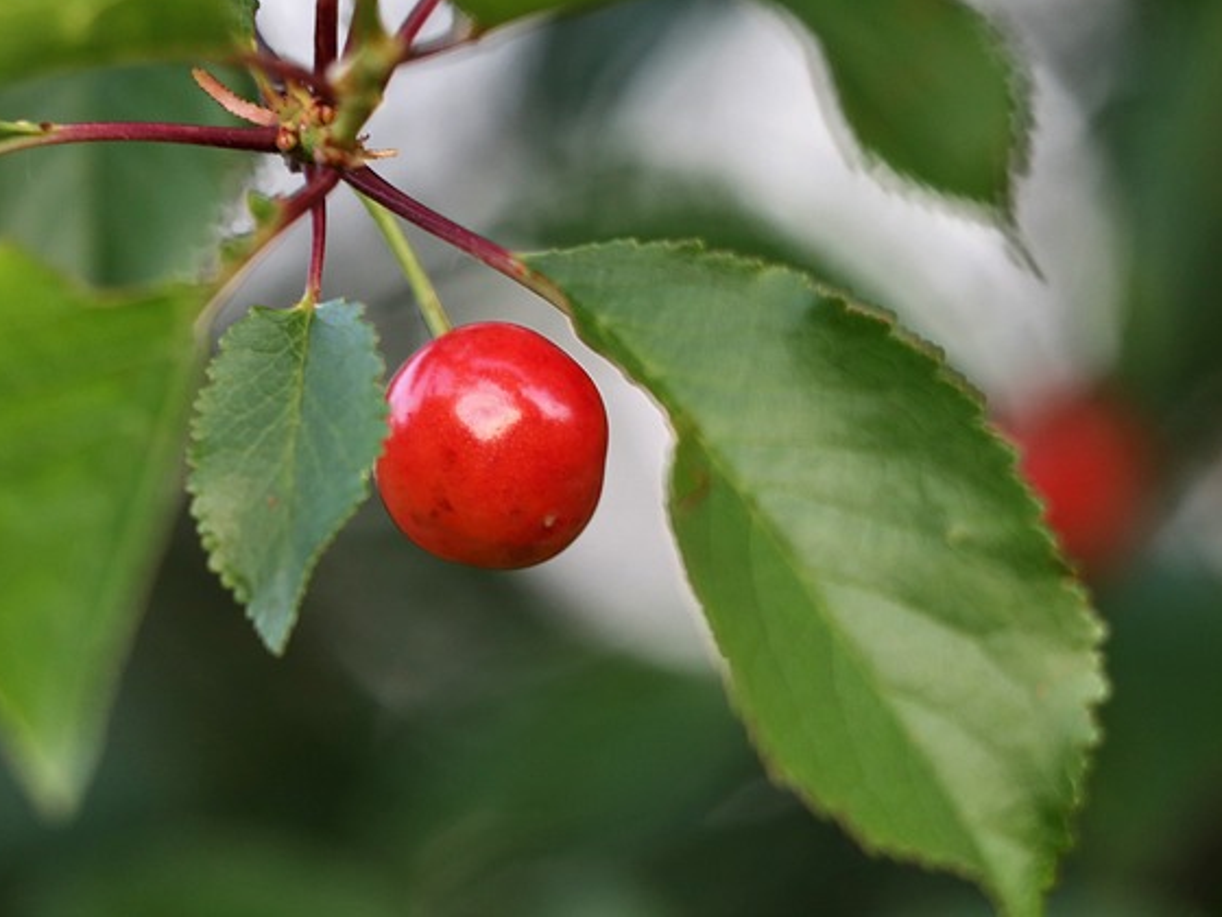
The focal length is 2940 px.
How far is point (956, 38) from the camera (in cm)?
33.0
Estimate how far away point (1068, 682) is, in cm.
24.4
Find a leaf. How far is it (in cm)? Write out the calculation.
Position in the image: (282, 450)
Edge pixels: (265, 642), (317, 306)
Apparent span = sqrt((317 - 265)**2 + (642 - 306)**2) = 340 px
Physical span ~ 2.5 cm
Depth = focal length * physical span / apparent span = 2940 * 2.5 / 340 = 21.6 cm
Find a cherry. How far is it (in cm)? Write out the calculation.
Position in the image: (492, 446)
Edge pixels: (489, 566), (496, 324)
Apparent span = sqrt((496 - 489)**2 + (566 - 324)**2) = 242 px
Physical span ~ 1.9 cm
Depth = focal length * physical span / apparent span = 2940 * 1.9 / 242 = 23.1 cm
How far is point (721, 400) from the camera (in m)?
0.235
